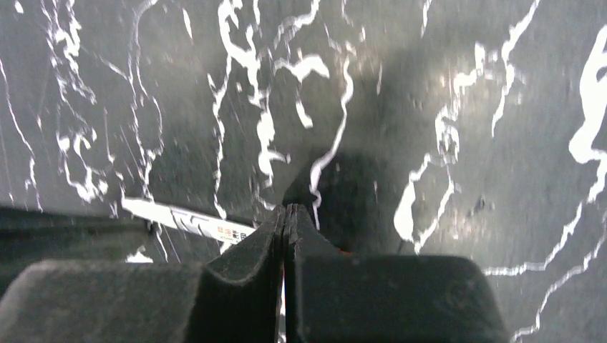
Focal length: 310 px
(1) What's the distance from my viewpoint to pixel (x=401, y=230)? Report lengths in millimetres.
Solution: 142 mm.
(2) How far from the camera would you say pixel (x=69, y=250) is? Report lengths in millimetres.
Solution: 134 mm.
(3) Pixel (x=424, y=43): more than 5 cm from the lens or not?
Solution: Yes.
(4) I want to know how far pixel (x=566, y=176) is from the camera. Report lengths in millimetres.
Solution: 120 mm.
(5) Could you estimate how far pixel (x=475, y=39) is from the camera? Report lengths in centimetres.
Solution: 11.6 cm.
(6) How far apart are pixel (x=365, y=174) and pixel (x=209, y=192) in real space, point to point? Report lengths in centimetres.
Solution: 8.1 cm.
